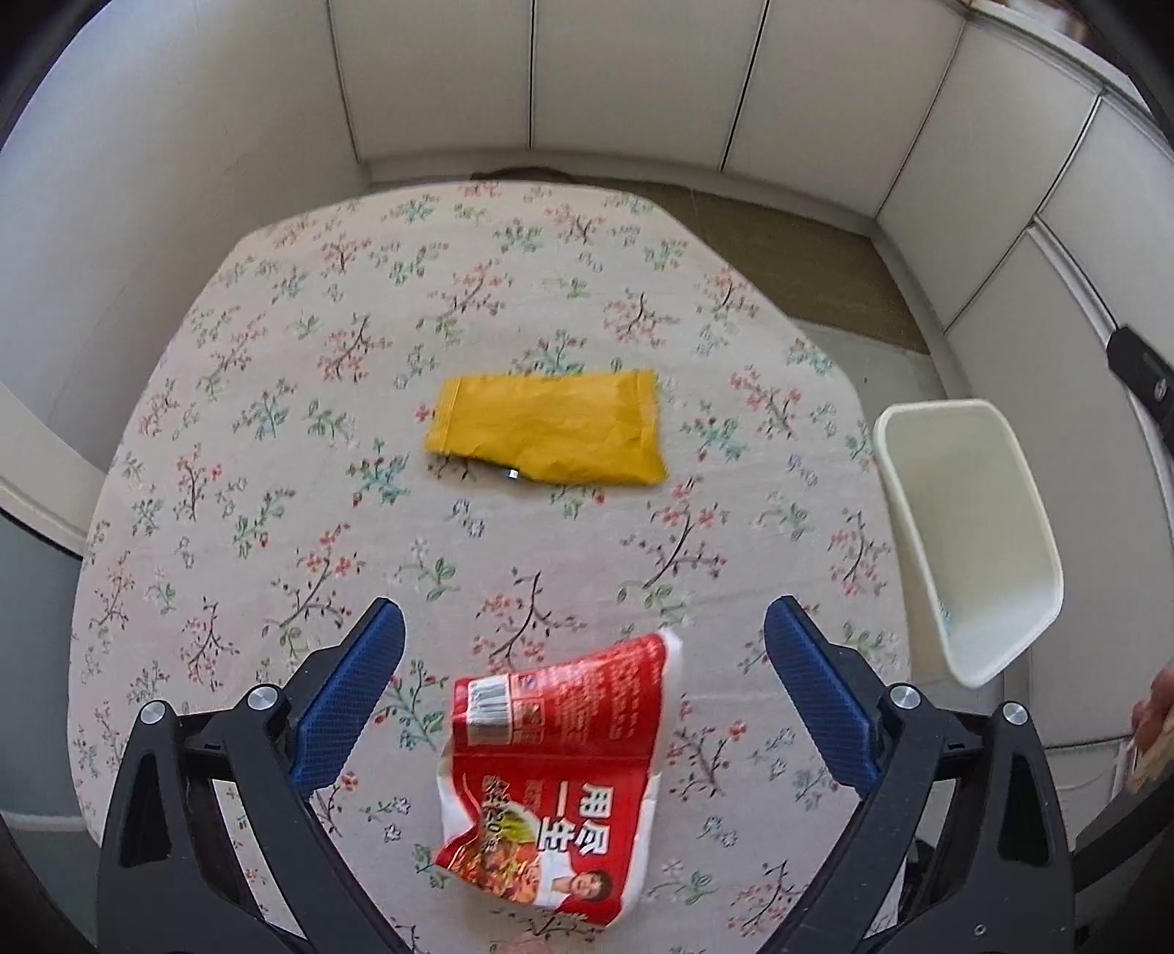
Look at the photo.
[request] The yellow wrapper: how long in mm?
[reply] 133 millimeters
